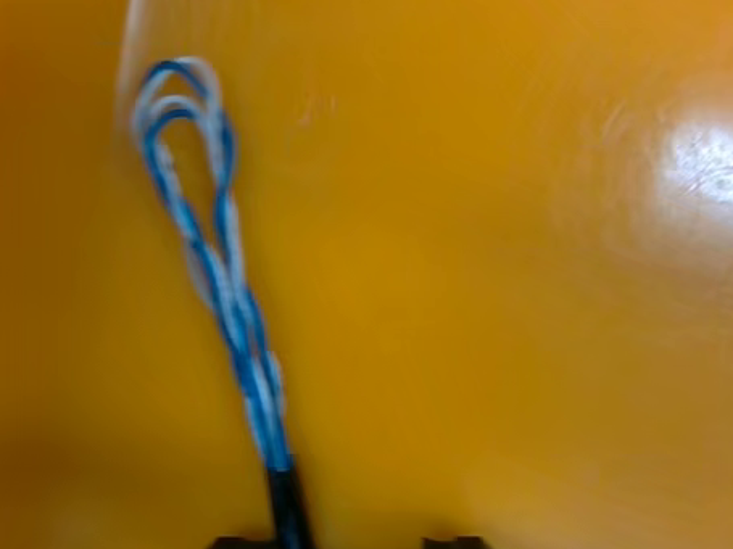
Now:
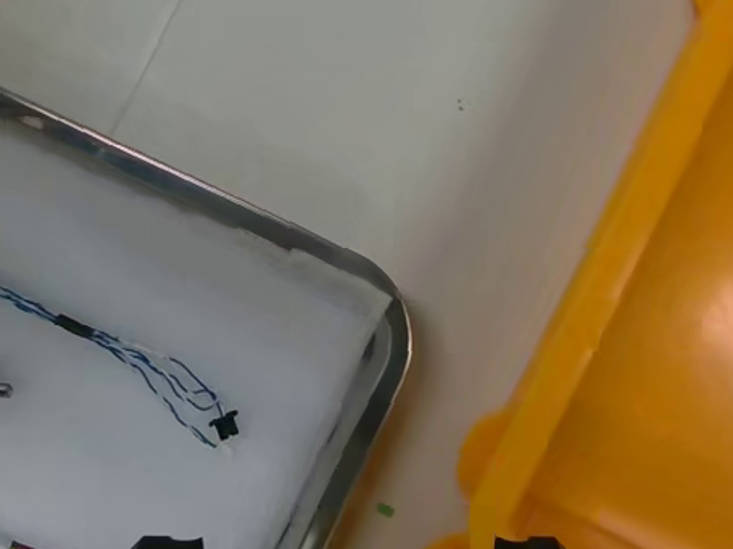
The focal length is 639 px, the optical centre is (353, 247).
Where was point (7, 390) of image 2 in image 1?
out of view
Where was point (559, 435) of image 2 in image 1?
out of view
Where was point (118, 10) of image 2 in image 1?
out of view
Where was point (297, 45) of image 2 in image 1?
out of view
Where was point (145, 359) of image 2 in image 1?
out of view
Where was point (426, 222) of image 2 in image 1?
out of view
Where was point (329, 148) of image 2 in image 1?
out of view
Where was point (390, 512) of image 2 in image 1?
out of view
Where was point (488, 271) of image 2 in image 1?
out of view
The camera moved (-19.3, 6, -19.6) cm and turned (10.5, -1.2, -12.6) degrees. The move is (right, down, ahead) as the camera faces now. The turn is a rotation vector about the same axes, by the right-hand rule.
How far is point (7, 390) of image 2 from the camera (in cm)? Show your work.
Same point in image 1: out of view, so can't triangulate
Depth by eye ≈ 28.6 cm
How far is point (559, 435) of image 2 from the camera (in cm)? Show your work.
Same point in image 1: out of view, so can't triangulate
Depth by eye ≈ 28.9 cm
